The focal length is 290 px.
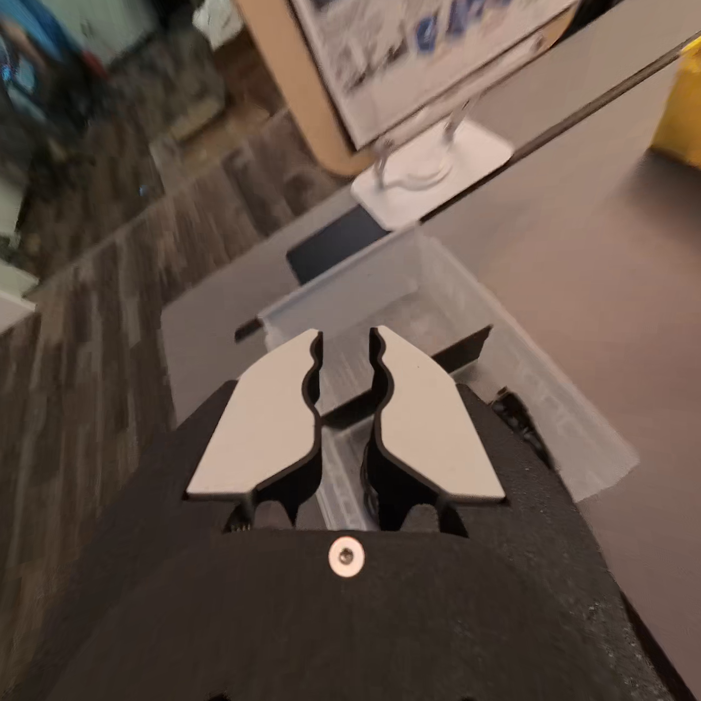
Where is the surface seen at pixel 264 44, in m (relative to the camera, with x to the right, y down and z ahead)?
(-0.081, -0.285, 0.274)

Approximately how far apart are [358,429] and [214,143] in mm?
3016

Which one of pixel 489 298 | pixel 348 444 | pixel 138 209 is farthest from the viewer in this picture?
pixel 138 209

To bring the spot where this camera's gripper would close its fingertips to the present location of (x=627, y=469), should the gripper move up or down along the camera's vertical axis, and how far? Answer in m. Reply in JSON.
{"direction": "down", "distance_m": 0.090}

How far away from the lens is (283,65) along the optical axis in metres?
0.286

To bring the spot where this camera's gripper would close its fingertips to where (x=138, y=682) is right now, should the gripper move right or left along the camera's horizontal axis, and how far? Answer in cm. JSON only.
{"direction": "left", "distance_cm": 2.6}

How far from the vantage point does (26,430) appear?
5.758 feet

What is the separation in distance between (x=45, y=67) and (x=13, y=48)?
311 mm

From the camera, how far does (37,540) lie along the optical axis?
54.82 inches

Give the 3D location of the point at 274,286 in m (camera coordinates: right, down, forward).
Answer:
(-0.129, -0.110, 0.501)

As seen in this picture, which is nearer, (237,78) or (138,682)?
(138,682)

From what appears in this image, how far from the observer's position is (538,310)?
345mm

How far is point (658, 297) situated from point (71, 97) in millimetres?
6081

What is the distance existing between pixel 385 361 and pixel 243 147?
279.9 cm

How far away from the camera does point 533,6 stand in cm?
30.9

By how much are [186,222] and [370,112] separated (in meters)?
2.232

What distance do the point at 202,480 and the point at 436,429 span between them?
0.188 ft

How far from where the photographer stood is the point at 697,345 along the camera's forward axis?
0.283 meters

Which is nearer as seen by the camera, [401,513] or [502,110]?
[401,513]

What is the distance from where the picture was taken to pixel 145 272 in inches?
79.54

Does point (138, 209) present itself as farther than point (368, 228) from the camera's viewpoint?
Yes

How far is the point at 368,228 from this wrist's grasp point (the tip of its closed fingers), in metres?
0.392

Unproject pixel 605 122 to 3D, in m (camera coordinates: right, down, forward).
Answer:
(0.362, -0.323, 0.417)

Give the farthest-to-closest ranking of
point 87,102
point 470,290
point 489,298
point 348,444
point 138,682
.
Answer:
1. point 87,102
2. point 348,444
3. point 470,290
4. point 489,298
5. point 138,682

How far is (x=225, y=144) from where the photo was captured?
94.11 inches

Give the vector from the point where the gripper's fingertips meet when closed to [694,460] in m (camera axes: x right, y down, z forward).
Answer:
(0.296, 0.103, 0.108)

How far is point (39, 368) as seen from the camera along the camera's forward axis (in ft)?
6.511
